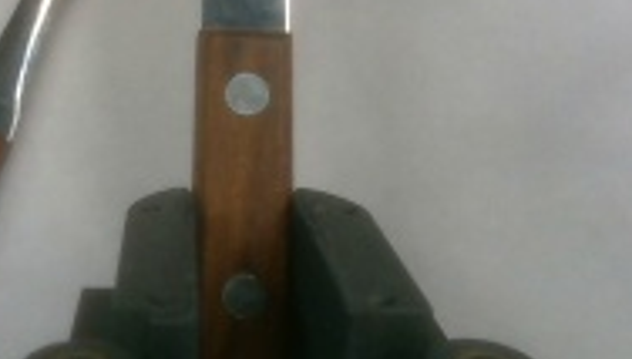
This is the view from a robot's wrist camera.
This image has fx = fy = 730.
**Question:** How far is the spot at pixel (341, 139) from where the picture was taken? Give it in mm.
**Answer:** approximately 160 mm

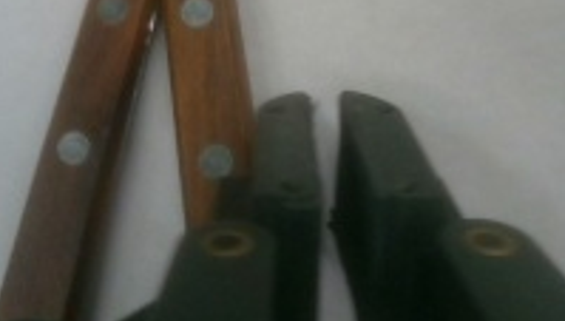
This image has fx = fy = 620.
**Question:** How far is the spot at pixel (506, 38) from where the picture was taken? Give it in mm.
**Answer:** approximately 117 mm

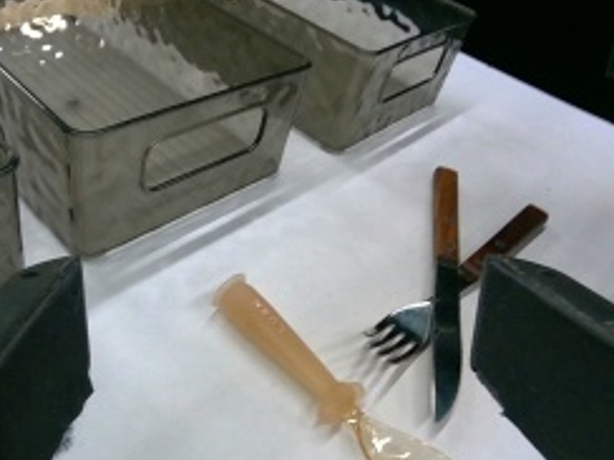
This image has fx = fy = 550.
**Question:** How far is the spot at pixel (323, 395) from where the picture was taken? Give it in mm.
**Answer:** approximately 235 mm

